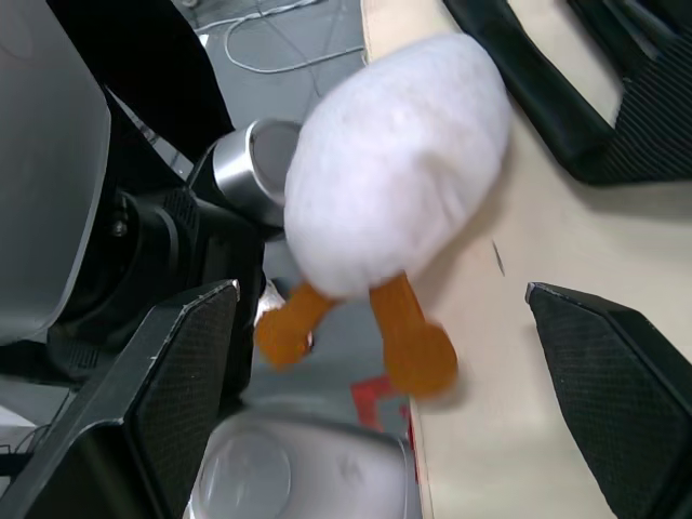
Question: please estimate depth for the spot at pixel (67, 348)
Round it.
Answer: roughly 23 cm

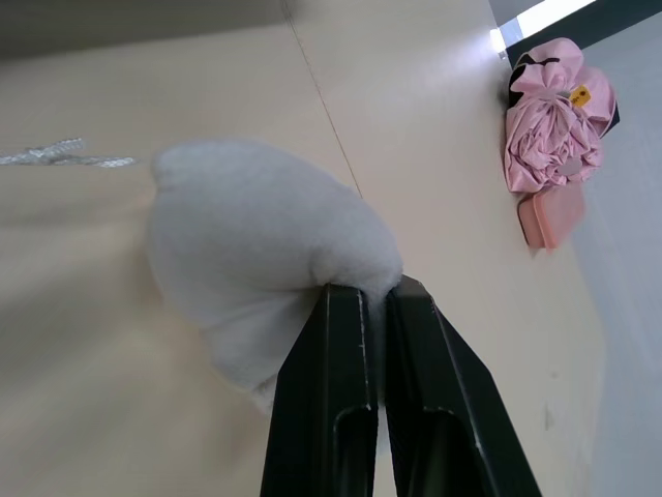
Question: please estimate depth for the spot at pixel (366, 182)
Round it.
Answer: roughly 22 cm

